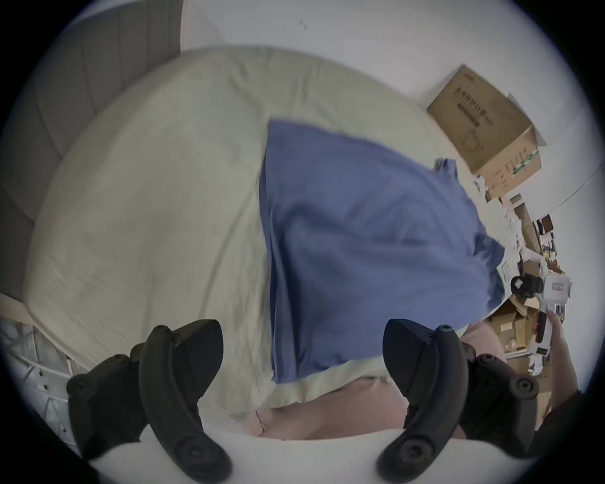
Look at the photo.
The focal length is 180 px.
Question: Find out if the point at (254, 192) is farther than 250 mm from the camera
Answer yes or no.
Answer: No

Question: depth of the point at (352, 331)
Use mm.
Answer: 167

Question: Looking at this photo, what's the depth of the point at (329, 260)? Use mm.
Answer: 183

Question: In terms of distance from the camera, by what margin does the point at (297, 124) exceed the point at (202, 216)? Use mm.
Answer: 92

Question: What distance is the point at (262, 383) from the camera at? Use mm.
Answer: 130

